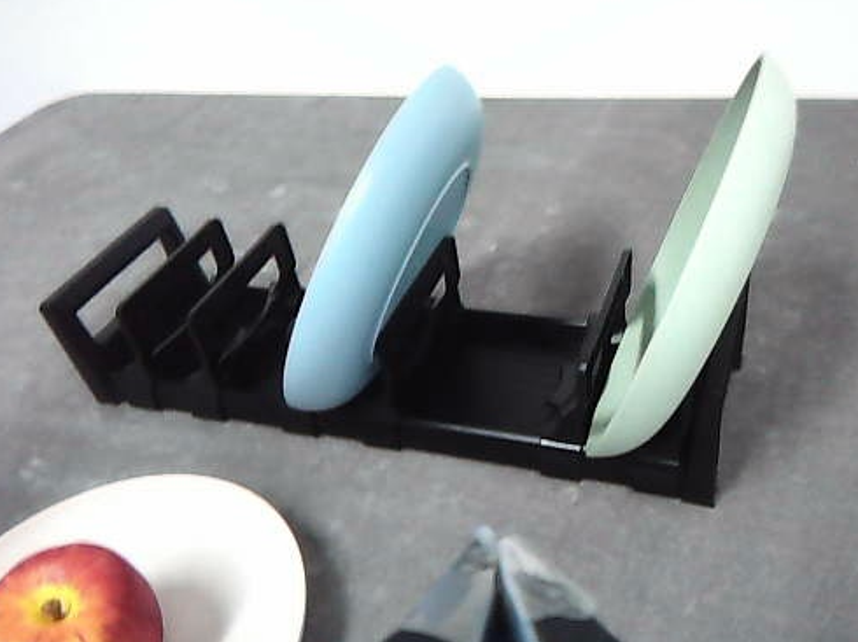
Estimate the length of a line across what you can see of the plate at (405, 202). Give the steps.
Actual size: about 17.9 cm
Edges: (294, 406), (469, 87)
Apparent size = sqrt((469 - 294)^2 + (406 - 87)^2) = 364 px
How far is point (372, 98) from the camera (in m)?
0.831
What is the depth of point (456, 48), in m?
0.779
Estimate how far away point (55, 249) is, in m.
0.685
